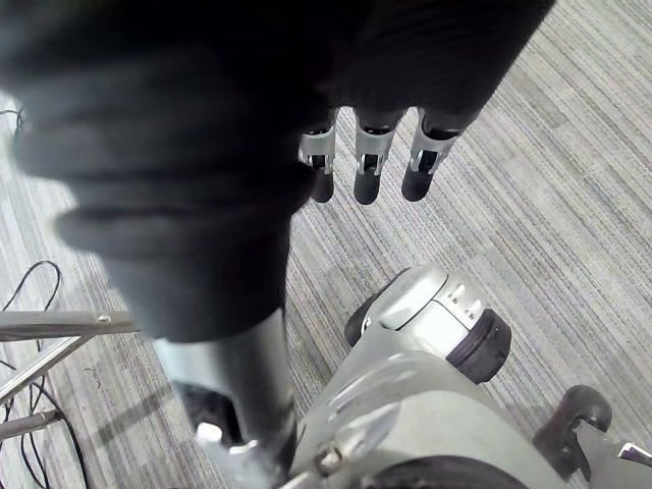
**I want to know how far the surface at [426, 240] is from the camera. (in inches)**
23.3 in.

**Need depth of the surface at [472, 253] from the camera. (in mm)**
570 mm.

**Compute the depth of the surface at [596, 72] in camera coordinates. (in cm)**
55.4 cm.

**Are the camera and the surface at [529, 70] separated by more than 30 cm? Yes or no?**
Yes.

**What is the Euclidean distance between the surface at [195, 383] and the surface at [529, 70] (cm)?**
76.7 cm.

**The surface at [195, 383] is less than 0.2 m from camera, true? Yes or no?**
Yes.

